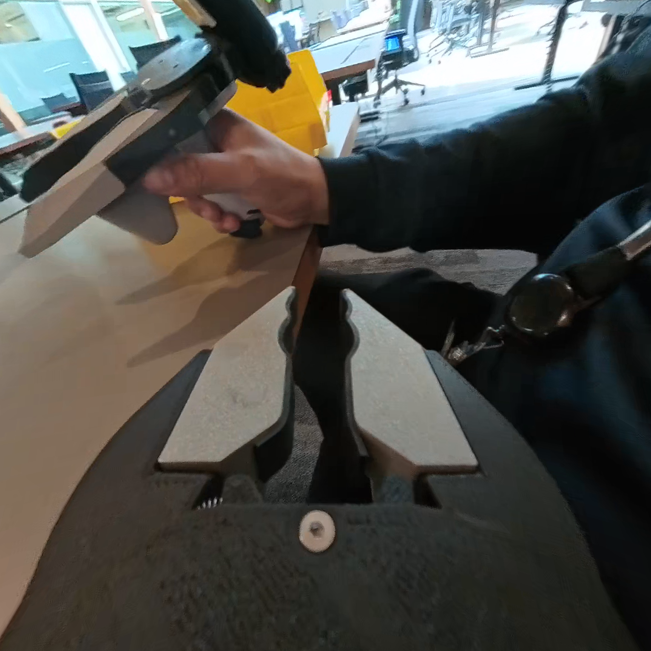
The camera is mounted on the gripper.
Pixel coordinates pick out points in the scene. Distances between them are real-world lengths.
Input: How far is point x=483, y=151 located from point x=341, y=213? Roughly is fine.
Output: My estimate is 12 cm.
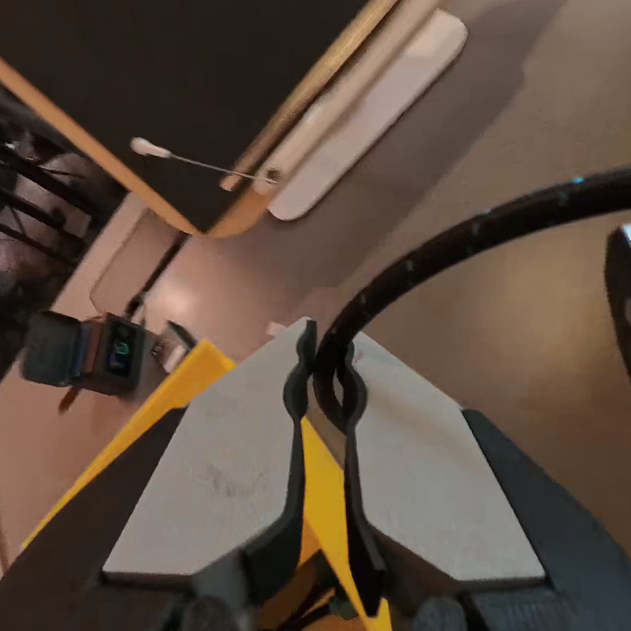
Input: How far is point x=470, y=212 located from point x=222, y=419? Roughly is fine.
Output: My estimate is 29 cm.
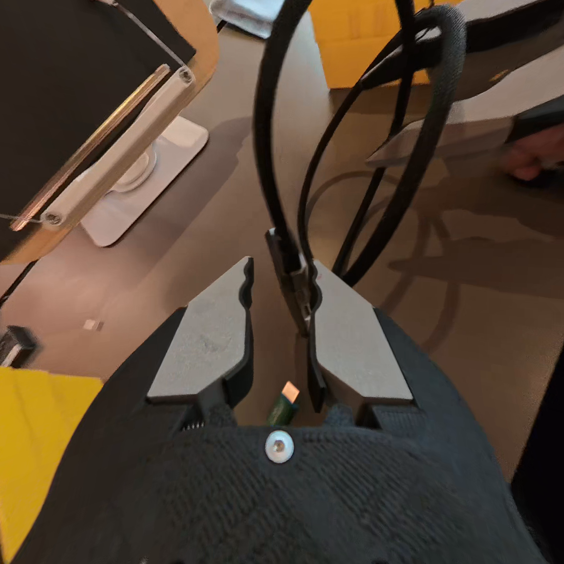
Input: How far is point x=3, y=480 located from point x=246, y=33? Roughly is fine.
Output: My estimate is 62 cm.
